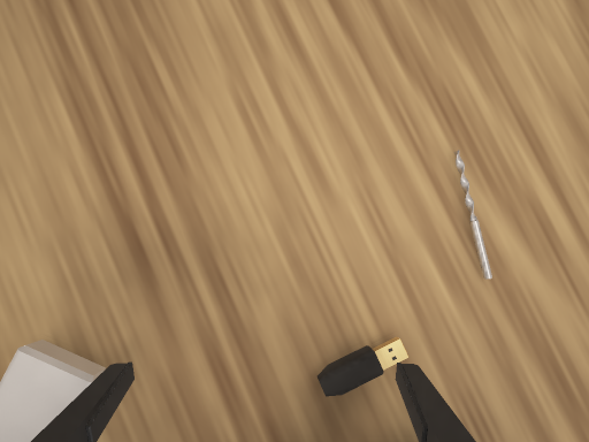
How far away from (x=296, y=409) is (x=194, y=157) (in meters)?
0.115

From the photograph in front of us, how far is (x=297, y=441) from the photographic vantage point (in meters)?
0.151

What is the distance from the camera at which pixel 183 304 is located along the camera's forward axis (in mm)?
154

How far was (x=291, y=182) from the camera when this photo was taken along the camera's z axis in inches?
6.39

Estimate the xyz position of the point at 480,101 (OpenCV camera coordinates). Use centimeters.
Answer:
(8.7, -5.6, 17.2)

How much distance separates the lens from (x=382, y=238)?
162mm

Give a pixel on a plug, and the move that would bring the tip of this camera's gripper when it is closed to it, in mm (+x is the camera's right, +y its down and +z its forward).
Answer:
(360,367), offset (36, 8, 22)

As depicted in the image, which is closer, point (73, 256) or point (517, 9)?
point (73, 256)

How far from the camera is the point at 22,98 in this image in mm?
160

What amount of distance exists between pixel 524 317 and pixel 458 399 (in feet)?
0.152

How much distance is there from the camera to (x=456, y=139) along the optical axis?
0.169 metres

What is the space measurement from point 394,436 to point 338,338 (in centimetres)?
4.6

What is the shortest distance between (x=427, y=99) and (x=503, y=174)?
0.049m

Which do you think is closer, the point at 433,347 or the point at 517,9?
the point at 433,347

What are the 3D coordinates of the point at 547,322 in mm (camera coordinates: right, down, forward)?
(111, 45, 162)

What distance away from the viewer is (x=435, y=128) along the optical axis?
0.555 ft

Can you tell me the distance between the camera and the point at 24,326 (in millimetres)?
149
